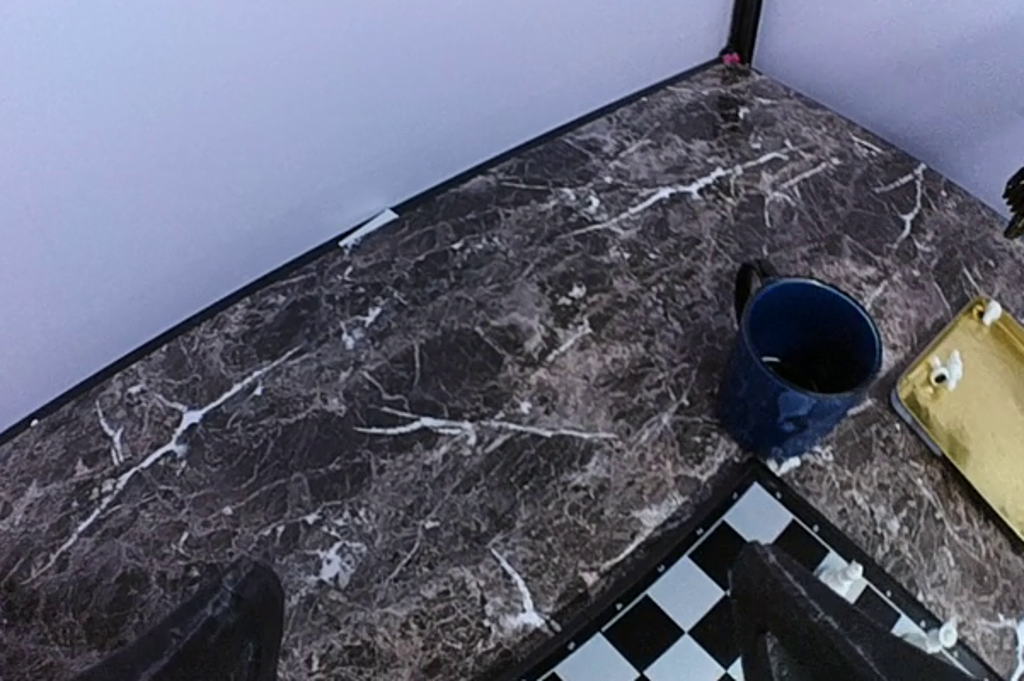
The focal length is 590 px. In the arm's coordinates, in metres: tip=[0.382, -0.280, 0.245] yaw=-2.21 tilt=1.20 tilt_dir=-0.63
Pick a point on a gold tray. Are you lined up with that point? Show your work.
Gold tray: pixel (992, 424)
Spot straight below the gripper: below the picture
Gap right in the picture ≈ 0.362 m
Gap up in the picture ≈ 0.120 m
Picture right, in the arm's axes = (cos(yaw), sin(yaw)) = (cos(-2.21), sin(-2.21)) = (-0.597, -0.803)
Picture up, in the arm's axes = (-sin(yaw), cos(yaw)) = (0.803, -0.597)
Move = gap right · picture right + gap up · picture up = 0.362 · (-0.597, -0.803) + 0.120 · (0.803, -0.597) = (-0.120, -0.362) m
New position = tip + move = (0.382, -0.280) + (-0.120, -0.362) = (0.262, -0.642) m
Distance to move = √((-0.120)² + (-0.362)²) = 0.381 m
Lined up (within 0.02 m)? 0.381 ≥ 0.02, so no
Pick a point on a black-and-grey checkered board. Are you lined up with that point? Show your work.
Black-and-grey checkered board: pixel (663, 635)
Spot straight below the gripper: below the picture
Gap right in the picture ≈ 0.073 m
Gap up in the picture ≈ 0.023 m
Picture right, in the arm's axes = (cos(yaw), sin(yaw)) = (cos(-2.21), sin(-2.21)) = (-0.597, -0.803)
Picture up, in the arm's axes = (-sin(yaw), cos(yaw)) = (0.803, -0.597)
Move = gap right · picture right + gap up · picture up = 0.073 · (-0.597, -0.803) + 0.023 · (0.803, -0.597) = (-0.025, -0.072) m
New position = tip + move = (0.382, -0.280) + (-0.025, -0.072) = (0.357, -0.352) m
Distance to move = √((-0.025)² + (-0.072)²) = 0.076 m
Lined up (within 0.02 m)? 0.076 ≥ 0.02, so no
